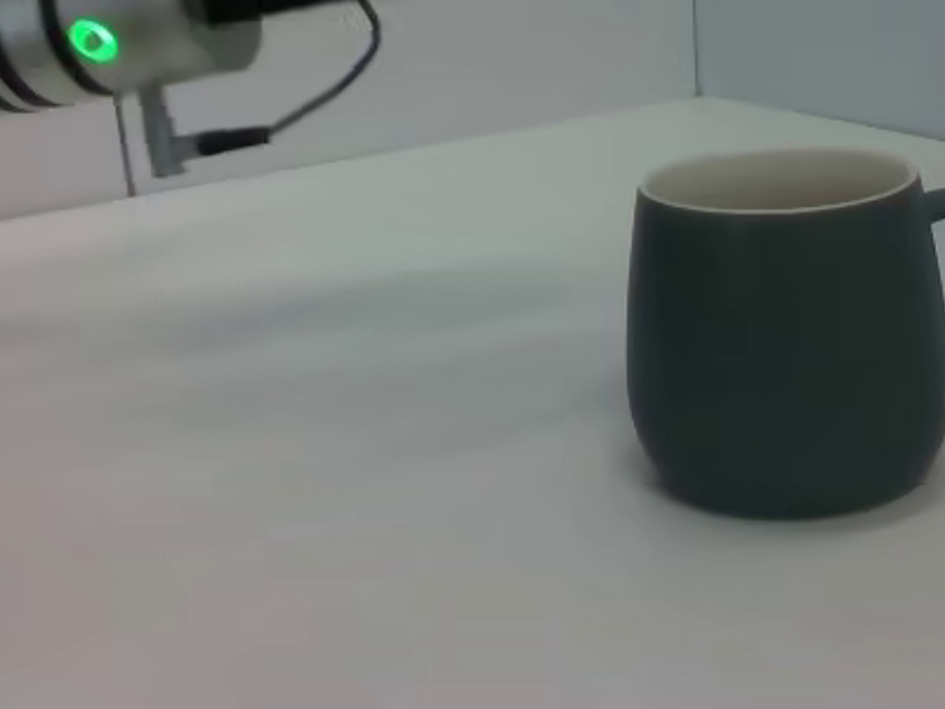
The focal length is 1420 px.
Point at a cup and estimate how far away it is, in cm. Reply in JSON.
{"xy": [802, 335], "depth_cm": 38.3}
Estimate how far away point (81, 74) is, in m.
0.495
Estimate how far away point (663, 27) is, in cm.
105.0
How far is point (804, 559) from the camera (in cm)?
37.2
